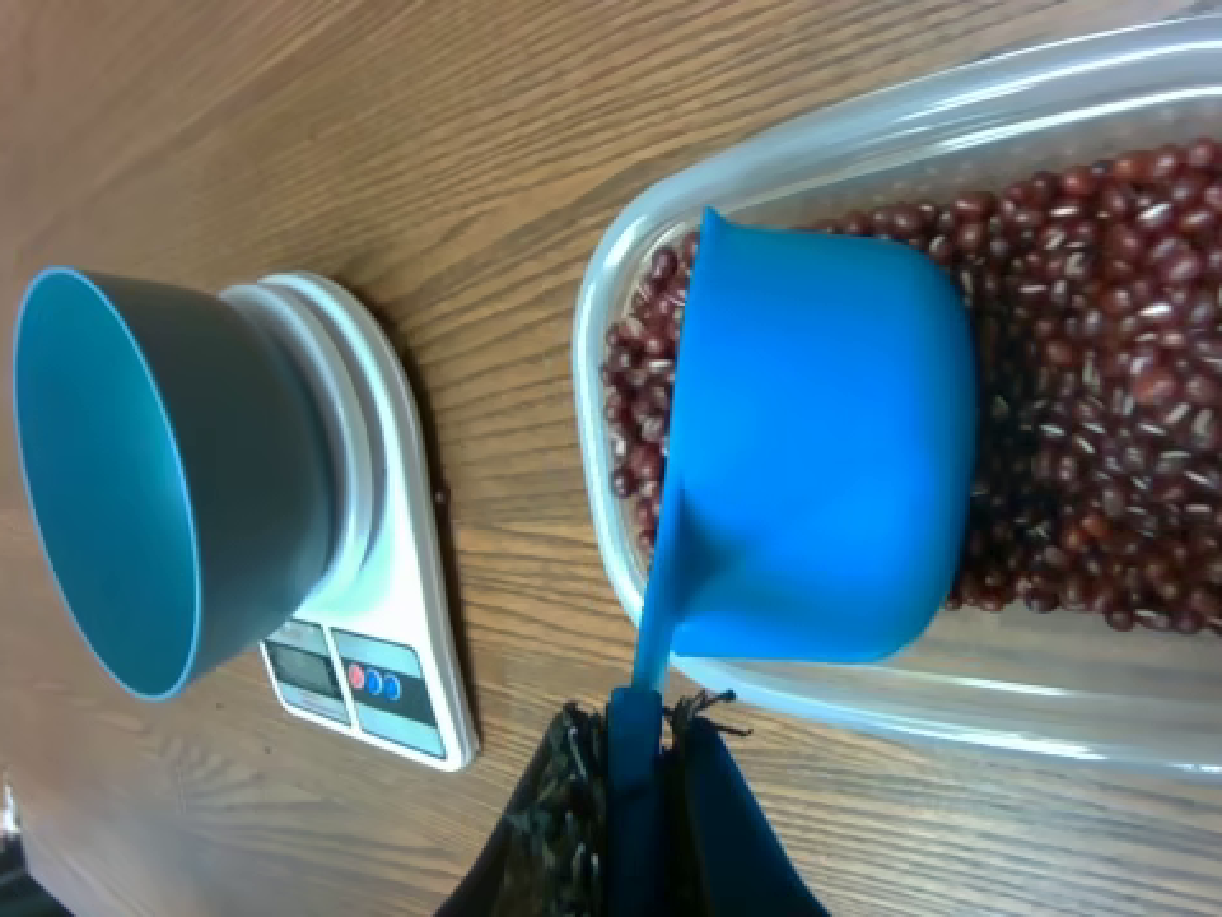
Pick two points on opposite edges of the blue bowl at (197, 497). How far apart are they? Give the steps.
True span ≈ 14.0 cm
Opposite edges: (90, 273), (249, 645)
Span in pixels = sqrt((249 - 90)^2 + (645 - 273)^2) = 405 px
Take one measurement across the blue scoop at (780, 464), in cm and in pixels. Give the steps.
True span ≈ 4.4 cm
Opposite edges: (670, 449), (965, 491)
Span in pixels = sqrt((965 - 670)^2 + (491 - 449)^2) = 298 px
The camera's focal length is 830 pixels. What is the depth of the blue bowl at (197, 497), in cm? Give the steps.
Depth = focal length * true span / span in pixels = 830 * 14.0 / 405 = 28.7 cm
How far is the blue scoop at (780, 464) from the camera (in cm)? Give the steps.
Depth = focal length * true span / span in pixels = 830 * 4.4 / 298 = 12.3 cm
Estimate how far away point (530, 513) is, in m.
0.318
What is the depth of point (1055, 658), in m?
0.159
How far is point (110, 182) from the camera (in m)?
0.497
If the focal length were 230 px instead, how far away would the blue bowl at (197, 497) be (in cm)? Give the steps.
Depth = focal length * true span / span in pixels = 230 * 14.0 / 405 = 8.0 cm
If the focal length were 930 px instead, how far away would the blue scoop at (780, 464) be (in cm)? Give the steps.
Depth = focal length * true span / span in pixels = 930 * 4.4 / 298 = 13.7 cm
